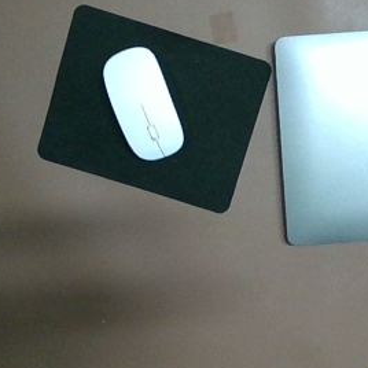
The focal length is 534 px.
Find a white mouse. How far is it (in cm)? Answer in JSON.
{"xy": [144, 104], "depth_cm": 51.8}
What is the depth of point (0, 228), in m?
0.558
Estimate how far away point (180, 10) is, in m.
0.526
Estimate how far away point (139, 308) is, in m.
0.568
